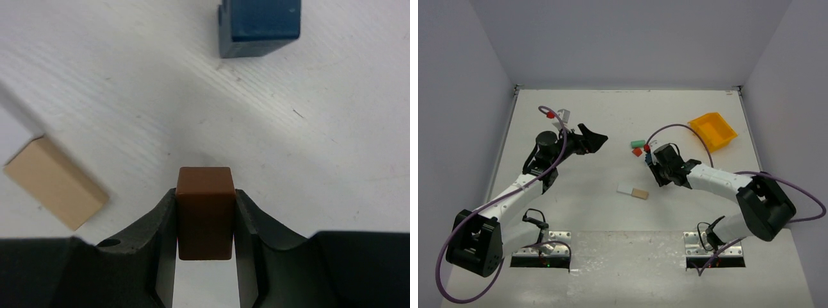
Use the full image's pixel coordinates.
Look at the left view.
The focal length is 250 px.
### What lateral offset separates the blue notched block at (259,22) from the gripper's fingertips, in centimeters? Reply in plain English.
Lining my fingers up with the blue notched block at (259,22) takes a sideways move of 2.1cm right.

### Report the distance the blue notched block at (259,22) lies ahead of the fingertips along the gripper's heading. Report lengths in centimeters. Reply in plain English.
In the gripper's forward direction, the gap from the tips to the blue notched block at (259,22) measures 2.4cm.

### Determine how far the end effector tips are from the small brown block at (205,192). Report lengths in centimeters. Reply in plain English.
Measured from the fingertips, the small brown block at (205,192) is 2.7cm away.

